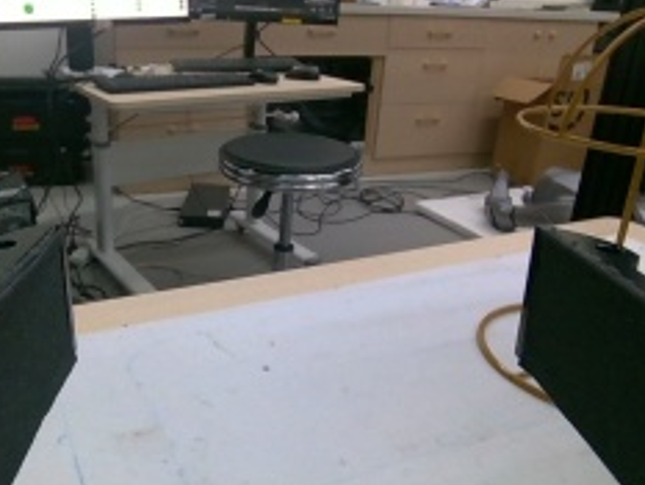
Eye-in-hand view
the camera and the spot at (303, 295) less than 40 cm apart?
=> no
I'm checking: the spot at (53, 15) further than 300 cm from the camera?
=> no
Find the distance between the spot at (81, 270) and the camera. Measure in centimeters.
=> Estimated at 196.2 cm.
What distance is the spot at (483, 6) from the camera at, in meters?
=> It's about 3.236 m away.
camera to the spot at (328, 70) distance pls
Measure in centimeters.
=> Estimated at 299.2 cm.
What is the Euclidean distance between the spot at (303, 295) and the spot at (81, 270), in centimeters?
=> I'd say 162.2 cm.
